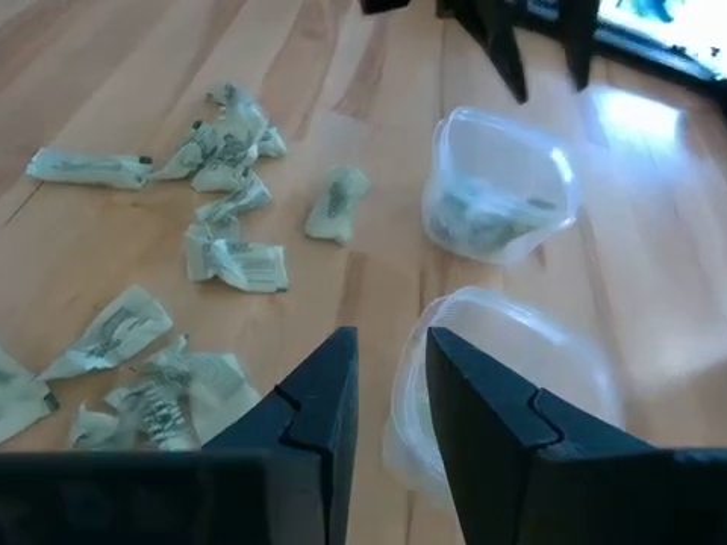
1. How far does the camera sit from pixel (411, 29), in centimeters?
About 48.3 centimeters
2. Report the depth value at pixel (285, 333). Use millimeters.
About 239 millimeters
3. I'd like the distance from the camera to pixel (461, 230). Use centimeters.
About 28.7 centimeters
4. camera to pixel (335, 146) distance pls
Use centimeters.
About 33.7 centimeters
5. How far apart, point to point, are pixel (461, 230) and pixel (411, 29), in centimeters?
About 29.1 centimeters
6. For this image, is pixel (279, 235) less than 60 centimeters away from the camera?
Yes
